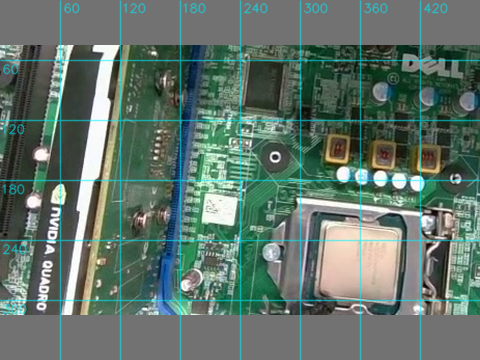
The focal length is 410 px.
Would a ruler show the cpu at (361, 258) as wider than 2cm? Yes
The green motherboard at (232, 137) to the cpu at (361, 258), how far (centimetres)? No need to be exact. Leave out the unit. 7
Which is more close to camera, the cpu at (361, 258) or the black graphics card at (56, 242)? black graphics card
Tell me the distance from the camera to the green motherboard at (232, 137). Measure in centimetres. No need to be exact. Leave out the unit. 17
